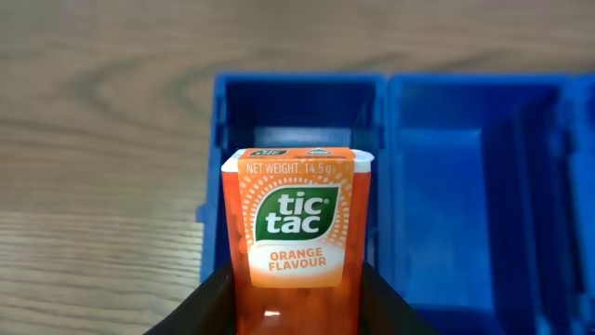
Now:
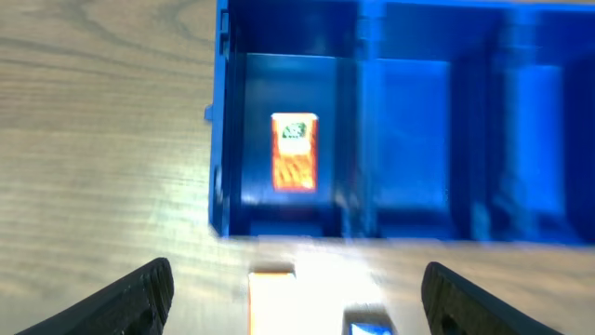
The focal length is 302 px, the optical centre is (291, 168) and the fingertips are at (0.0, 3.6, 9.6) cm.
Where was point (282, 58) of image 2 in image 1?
[291, 134]
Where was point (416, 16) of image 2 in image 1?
[436, 92]
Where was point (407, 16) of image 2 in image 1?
[428, 92]
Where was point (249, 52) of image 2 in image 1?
[255, 127]
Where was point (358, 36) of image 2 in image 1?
[375, 118]
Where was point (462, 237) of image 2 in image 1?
out of view
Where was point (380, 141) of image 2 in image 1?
[408, 228]
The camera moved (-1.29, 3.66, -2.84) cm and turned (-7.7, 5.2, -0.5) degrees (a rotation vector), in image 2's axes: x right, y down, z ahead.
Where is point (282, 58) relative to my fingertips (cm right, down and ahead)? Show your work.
Match in image 1: (291, 134)
Lens distortion: small
Without the rotation = (291, 134) rotated by (7.7, -5.2, 0.5) degrees = (264, 92)
Shift in y = 92 - 58 = 34 px
Pixels from centre = 92 - 168 = -76 px
Depth = (focal length · move down - pixels from centre · move ahead) / shift = (302 · 3.66 - (-76) · (-2.84)) / 34 = (1105.32 - 215.84) / 34 = 889.48 / 34 = 26.2 cm
Right of the camera = (x - centre x) · depth / focal length = (282 - 291) · 26.2 / 302 = -0.8 cm
Down from the camera = (y - centre y) · depth / focal length = (58 - 168) · 26.2 / 302 = -9.5 cm
From the fingertips = (right, down, depth) - fingertips = (-0.8, -9.5, 26.2) - (0.0, 3.6, 9.6) = (-0.8, -13.1, 16.6) cm
Is that point where the fingertips would close? no
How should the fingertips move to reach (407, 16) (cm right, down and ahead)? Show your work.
Match in image 1: (428, 92)
Lens distortion: small
Without the rotation = (428, 92) rotated by (7.7, -5.2, 0.5) degrees = (402, 52)
Shift in y = 52 - 16 = 36 px
Pixels from centre = 52 - 168 = -116 px
Depth = (focal length · move down - pixels from centre · move ahead) / shift = (302 · 3.66 - (-116) · (-2.84)) / 36 = (1105.32 - 329.44) / 36 = 775.88 / 36 = 21.6 cm
Right of the camera ≈ 8.5 cm
Down from the camera ≈ -10.9 cm
From the fingertips = (right, down, depth) - fingertips = (8.5, -10.9, 21.6) - (0.0, 3.6, 9.6) = (8.5, -14.5, 12.0) cm
Is that point where the fingertips would close? no
